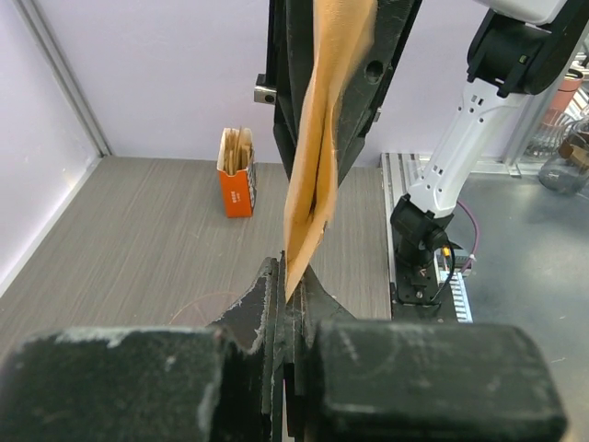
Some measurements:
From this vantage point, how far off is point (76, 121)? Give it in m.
Roughly 0.865 m from the viewpoint.

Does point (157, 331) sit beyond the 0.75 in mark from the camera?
yes

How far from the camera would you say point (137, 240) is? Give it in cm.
Roughly 73.4 cm.

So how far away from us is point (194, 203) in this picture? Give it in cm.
Roughly 79.8 cm.

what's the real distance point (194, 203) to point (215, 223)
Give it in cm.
Somewhere around 8.1 cm.

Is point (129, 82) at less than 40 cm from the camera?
no

